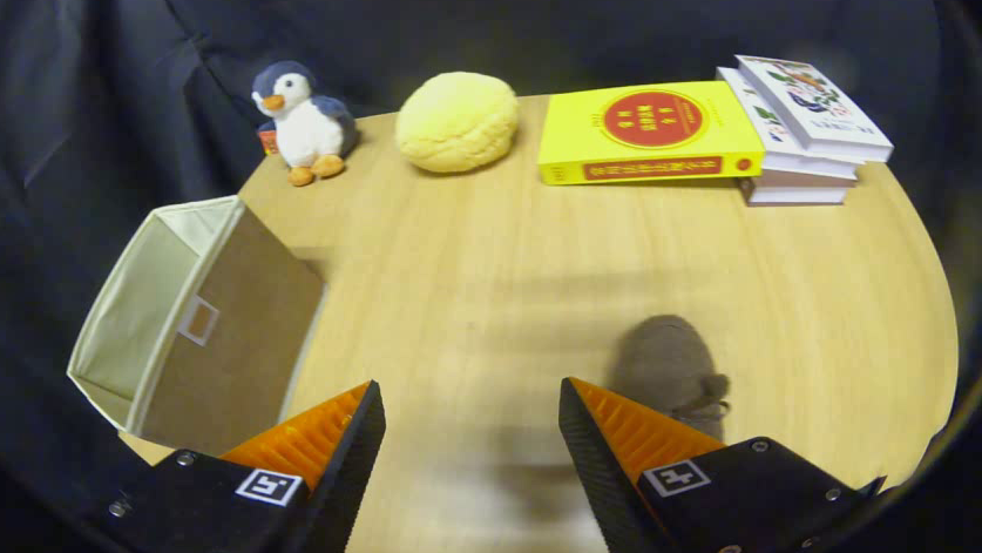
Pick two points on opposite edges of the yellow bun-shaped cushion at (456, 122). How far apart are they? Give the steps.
Actual size ≈ 15.4 cm
Edges: (397, 122), (516, 122)
Size in the image = 516 − 397 = 119 px
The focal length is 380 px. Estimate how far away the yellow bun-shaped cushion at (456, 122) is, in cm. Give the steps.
Depth = focal length × actual size ÷ size in the image = 380 × 15.4 ÷ 119 = 49.2 cm
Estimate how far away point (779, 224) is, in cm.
32.6
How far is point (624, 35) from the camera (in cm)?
53.9
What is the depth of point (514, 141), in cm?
54.1
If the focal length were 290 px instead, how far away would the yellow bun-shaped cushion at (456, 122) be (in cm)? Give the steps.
Depth = focal length × actual size ÷ size in the image = 290 × 15.4 ÷ 119 = 37.5 cm
